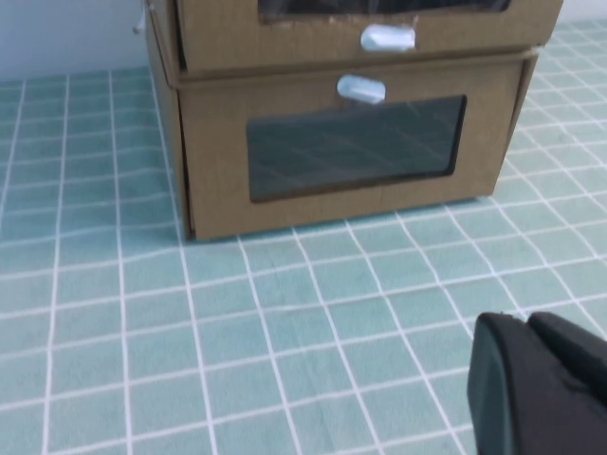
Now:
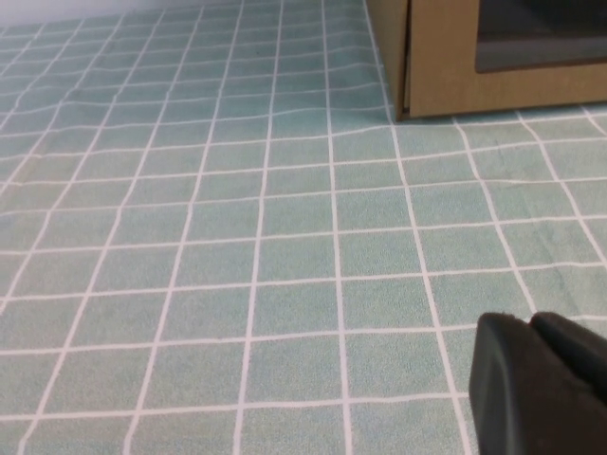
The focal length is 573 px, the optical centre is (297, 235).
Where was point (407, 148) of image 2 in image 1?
[195, 274]
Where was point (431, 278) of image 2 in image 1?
[215, 426]
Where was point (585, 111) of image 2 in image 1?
[347, 224]
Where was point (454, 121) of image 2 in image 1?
[238, 240]
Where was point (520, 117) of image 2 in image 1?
[294, 232]
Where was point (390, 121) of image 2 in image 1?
[179, 241]
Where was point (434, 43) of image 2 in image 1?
[212, 182]
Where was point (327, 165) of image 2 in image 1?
[118, 299]
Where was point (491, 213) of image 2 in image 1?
[268, 345]
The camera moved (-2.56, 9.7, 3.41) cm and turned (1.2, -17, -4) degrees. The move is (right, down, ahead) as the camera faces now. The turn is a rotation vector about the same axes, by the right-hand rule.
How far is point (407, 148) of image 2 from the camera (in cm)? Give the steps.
Same point in image 1: (195, 274)
Lens distortion: small
With the camera's turn undone = (195, 274) rotated by (-1.2, 17, 4) degrees = (363, 285)
Shift in y = 285 - 148 = 137 px
Pixels from centre = 285 - 235 = 50 px
Depth = (focal length * move down - pixels from centre * move ahead) / shift = (573 * 9.7 - 50 * 3.41) / 137 = (5558.1 - 170.5) / 137 = 5387.6 / 137 = 39.3 cm
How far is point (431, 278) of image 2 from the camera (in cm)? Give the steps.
Same point in image 1: (215, 426)
Lens distortion: small
With the camera's turn undone = (215, 426) rotated by (-1.2, 17, 4) degrees = (372, 439)
Shift in y = 439 - 278 = 161 px
Pixels from centre = 439 - 235 = 204 px
Depth = (focal length * move down - pixels from centre * move ahead) / shift = (573 * 9.7 - 204 * 3.41) / 161 = (5558.1 - 695.64) / 161 = 4862.46 / 161 = 30.2 cm
